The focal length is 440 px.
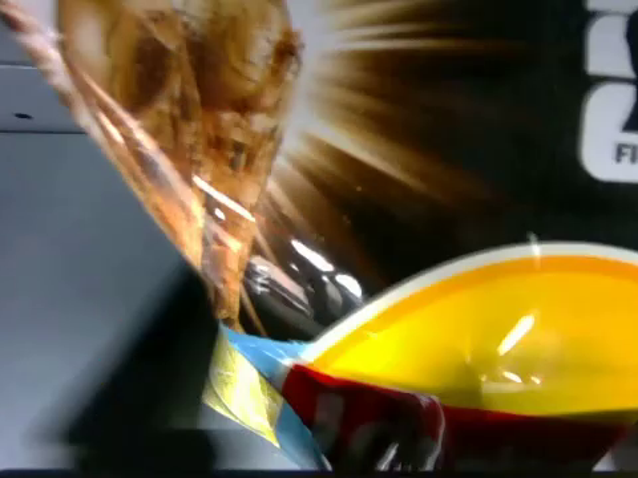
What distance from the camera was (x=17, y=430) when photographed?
0.17 metres

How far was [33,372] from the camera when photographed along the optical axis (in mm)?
177

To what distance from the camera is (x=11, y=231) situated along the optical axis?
185mm

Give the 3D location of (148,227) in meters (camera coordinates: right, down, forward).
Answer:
(-0.071, -0.005, 0.191)

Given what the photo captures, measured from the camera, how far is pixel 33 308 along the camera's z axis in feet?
0.59

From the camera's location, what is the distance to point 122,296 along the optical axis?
18.5 cm

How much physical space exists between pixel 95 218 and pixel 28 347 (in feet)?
0.18

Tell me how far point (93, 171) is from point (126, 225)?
2.7cm

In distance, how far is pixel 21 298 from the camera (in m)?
0.18

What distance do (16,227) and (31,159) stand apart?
29 millimetres

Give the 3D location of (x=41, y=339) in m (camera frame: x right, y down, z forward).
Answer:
(-0.107, 0.039, 0.179)

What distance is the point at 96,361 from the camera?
0.591 ft

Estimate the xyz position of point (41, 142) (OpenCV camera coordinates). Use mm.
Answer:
(-114, -40, 192)

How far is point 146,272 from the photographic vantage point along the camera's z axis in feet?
0.61

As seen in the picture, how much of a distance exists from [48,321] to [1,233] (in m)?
0.04

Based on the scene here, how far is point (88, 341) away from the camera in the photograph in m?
0.18
